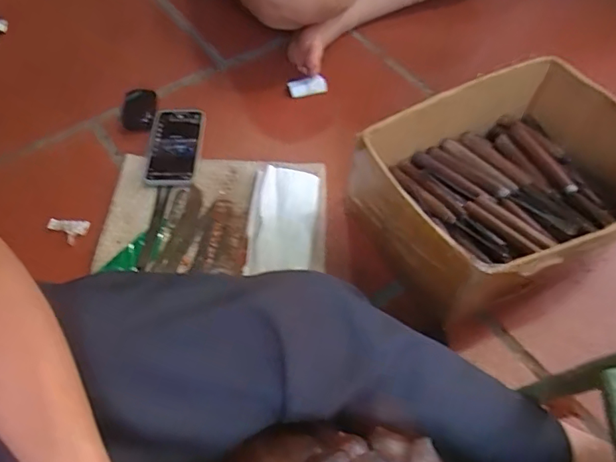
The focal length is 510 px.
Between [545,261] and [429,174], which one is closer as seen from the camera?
[545,261]

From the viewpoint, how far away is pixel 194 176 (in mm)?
736

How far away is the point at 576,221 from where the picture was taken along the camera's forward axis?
649 millimetres

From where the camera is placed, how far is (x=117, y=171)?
28.91 inches

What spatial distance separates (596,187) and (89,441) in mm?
672

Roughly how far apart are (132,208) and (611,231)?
58.1 cm

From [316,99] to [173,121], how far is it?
0.244 meters

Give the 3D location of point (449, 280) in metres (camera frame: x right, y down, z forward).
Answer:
(0.152, 0.054, 0.564)

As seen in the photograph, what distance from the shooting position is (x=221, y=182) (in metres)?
0.750

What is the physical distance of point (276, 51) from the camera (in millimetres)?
911

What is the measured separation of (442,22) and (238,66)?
0.397 metres

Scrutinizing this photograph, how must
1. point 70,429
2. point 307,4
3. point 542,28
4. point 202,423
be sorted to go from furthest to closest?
point 542,28, point 307,4, point 202,423, point 70,429

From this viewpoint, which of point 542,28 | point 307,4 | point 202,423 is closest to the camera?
point 202,423

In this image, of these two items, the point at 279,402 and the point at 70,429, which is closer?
the point at 70,429

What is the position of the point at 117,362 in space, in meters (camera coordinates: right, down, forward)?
(-0.139, 0.095, 0.360)

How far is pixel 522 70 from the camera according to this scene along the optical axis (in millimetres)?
690

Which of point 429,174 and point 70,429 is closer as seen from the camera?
point 70,429

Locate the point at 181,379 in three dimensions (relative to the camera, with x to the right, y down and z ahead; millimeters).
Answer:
(-92, 108, 364)

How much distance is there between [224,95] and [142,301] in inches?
21.45

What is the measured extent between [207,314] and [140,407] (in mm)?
82

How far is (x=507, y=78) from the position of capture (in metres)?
0.687

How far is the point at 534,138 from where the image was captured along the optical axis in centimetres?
73.4

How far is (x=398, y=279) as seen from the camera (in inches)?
26.96
